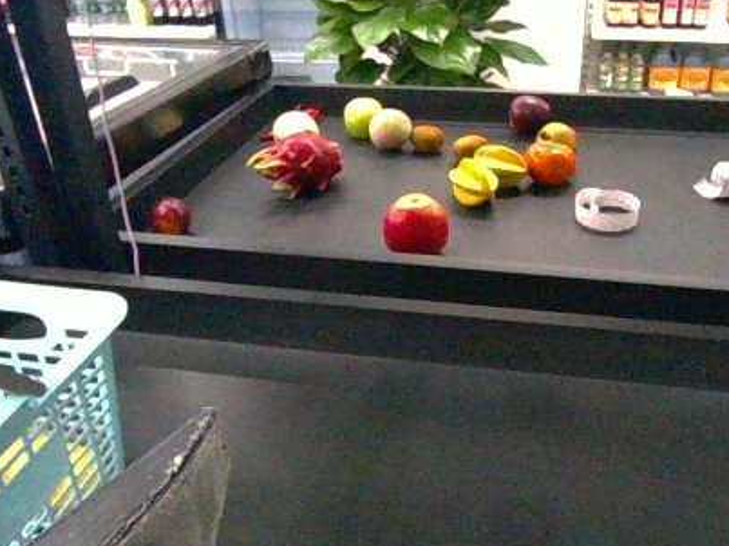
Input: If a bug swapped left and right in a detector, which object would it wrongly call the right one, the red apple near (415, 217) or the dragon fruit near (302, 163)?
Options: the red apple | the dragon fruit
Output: the dragon fruit
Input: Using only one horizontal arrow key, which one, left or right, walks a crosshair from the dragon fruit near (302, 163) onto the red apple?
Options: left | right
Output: right
